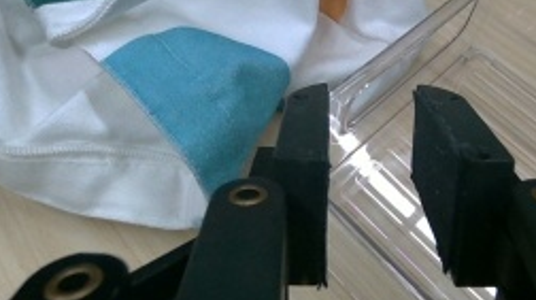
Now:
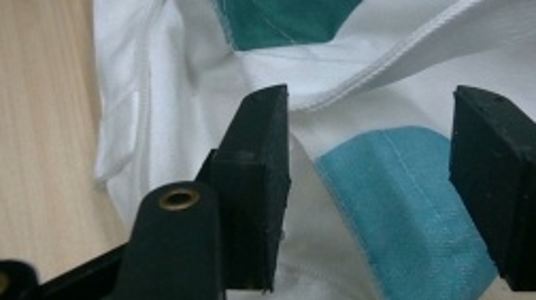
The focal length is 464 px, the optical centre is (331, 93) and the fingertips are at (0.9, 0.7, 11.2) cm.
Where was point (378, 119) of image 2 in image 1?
[149, 27]
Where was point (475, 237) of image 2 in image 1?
[230, 85]
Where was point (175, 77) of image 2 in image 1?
out of view
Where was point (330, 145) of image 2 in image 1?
[111, 50]
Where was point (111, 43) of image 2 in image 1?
out of view
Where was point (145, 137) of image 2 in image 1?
out of view
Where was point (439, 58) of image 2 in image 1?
out of view
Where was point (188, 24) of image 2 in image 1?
[4, 10]
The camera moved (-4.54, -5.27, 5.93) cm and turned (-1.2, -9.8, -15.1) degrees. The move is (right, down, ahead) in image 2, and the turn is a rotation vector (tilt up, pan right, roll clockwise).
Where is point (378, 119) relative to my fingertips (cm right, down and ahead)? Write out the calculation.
Same point in image 1: (149, 27)
Lens distortion: small
With the camera's turn undone = (149, 27) rotated by (1.2, 9.8, 15.1) degrees = (257, -13)
Parallax in y = -13 - 119 = -132 px
Pixels from centre = -13 - 93 = -106 px
Depth = (focal length · move down - pixels from centre · move ahead) / parallax = (464 · (-5.27) - (-106) · 5.93) / (-132) = (-2445.28 - (-628.58)) / (-132) = -1816.7 / (-132) = 13.8 cm
Right of the camera = (x - centre x) · depth / focal length = (378 - 331) · 13.8 / 464 = 1.4 cm
Down from the camera = (y - centre y) · depth / focal length = (119 - 93) · 13.8 / 464 = 0.8 cm
Offset = (right, down, depth) - fingertips = (1.4, 0.8, 13.8) - (0.9, 0.7, 11.2) = (0.5, 0.1, 2.6) cm
Between the fingers? no
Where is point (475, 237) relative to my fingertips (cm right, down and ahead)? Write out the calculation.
Same point in image 1: (230, 85)
Lens distortion: small
With the camera's turn undone = (230, 85) rotated by (1.2, 9.8, 15.1) degrees = (317, 60)
Parallax in y = 60 - 237 = -177 px
Pixels from centre = 60 - 93 = -33 px
Depth = (focal length · move down - pixels from centre · move ahead) / parallax = (464 · (-5.27) - (-33) · 5.93) / (-177) = (-2445.28 - (-195.69)) / (-177) = -2249.59 / (-177) = 12.7 cm
Right of the camera = (x - centre x) · depth / focal length = (475 - 331) · 12.7 / 464 = 3.9 cm
Down from the camera = (y - centre y) · depth / focal length = (237 - 93) · 12.7 / 464 = 3.9 cm
Offset = (right, down, depth) - fingertips = (3.9, 3.9, 12.7) - (0.9, 0.7, 11.2) = (3.0, 3.2, 1.5) cm
Between the fingers? no
